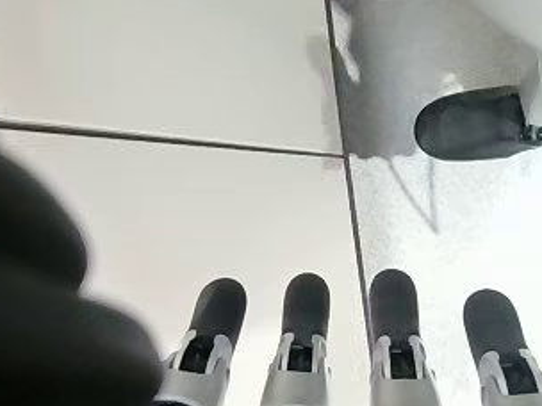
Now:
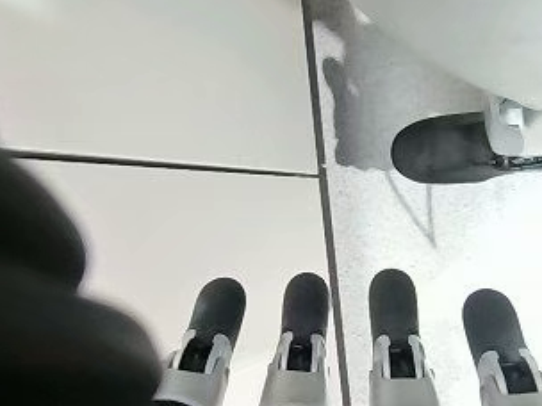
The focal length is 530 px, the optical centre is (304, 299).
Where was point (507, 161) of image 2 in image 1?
[535, 134]
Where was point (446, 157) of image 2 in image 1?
[472, 133]
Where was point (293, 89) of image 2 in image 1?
[316, 70]
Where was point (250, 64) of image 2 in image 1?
[276, 44]
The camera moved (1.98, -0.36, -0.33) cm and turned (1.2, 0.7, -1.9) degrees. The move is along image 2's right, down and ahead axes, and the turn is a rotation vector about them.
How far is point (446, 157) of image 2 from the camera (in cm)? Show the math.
Same point in image 1: (472, 133)
Lens distortion: small
Corrected for the turn = (472, 133) rotated by (-1.2, -0.7, 1.9) degrees = (469, 151)
Disparity in x = 469 − 446 = 23 px
Pixels from centre = 469 − 304 = 165 px
Depth = (focal length × move right − pixels from centre × move ahead) ÷ disparity = (530 × 1.98 − 165 × (-0.33)) ÷ 23 = (1049.4 − (-54.45)) ÷ 23 = 1103.85 ÷ 23 = 48.0 cm
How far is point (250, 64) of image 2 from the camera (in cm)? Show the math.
Same point in image 1: (276, 44)
Lens distortion: small
Corrected for the turn = (276, 44) rotated by (-1.2, -0.7, 1.9) degrees = (278, 56)
Disparity in x = 278 − 250 = 28 px
Pixels from centre = 278 − 304 = -26 px
Depth = (focal length × move right − pixels from centre × move ahead) ÷ disparity = (530 × 1.98 − (-26) × (-0.33)) ÷ 28 = (1049.4 − 8.58) ÷ 28 = 1040.82 ÷ 28 = 37.2 cm
